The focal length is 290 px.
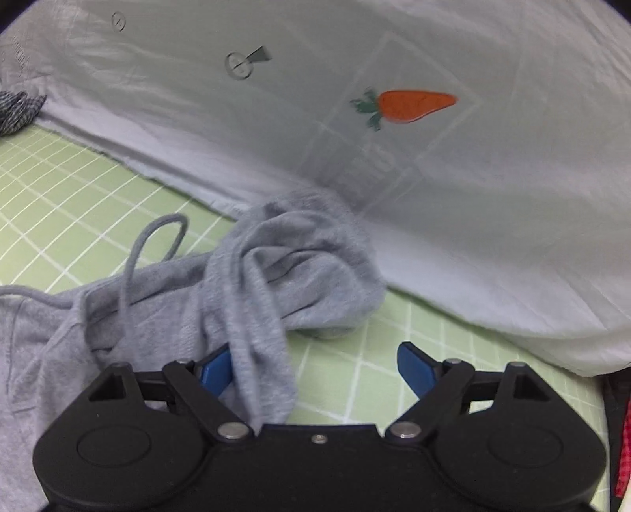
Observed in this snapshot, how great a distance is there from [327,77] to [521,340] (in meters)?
0.32

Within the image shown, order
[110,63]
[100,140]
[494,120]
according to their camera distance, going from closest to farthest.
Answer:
[494,120]
[110,63]
[100,140]

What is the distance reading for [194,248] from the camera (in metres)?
0.22

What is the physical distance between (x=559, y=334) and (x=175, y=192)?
1.404 ft

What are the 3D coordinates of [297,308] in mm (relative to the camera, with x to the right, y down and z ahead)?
(-14, 22, 169)

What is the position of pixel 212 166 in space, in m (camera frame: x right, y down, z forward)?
(-0.107, -0.102, 0.259)

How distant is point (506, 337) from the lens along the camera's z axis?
27.1cm

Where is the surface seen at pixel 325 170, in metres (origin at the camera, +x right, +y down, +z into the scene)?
(0.003, -0.086, 0.242)

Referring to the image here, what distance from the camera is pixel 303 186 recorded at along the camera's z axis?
260 millimetres

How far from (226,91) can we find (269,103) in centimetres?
4.4

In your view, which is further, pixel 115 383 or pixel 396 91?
pixel 396 91

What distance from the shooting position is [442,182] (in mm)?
212

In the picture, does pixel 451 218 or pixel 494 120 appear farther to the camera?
pixel 451 218

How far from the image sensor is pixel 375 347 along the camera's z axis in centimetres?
21.3

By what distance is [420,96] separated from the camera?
16.9 cm

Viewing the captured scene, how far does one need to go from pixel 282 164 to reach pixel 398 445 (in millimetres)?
243

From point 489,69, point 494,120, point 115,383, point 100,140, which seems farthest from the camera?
point 100,140

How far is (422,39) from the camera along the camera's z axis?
0.450 feet

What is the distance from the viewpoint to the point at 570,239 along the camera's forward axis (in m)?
0.19

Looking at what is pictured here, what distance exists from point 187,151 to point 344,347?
240 millimetres

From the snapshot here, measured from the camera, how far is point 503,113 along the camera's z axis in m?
0.15

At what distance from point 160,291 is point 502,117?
0.832ft

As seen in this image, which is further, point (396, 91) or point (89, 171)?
point (89, 171)
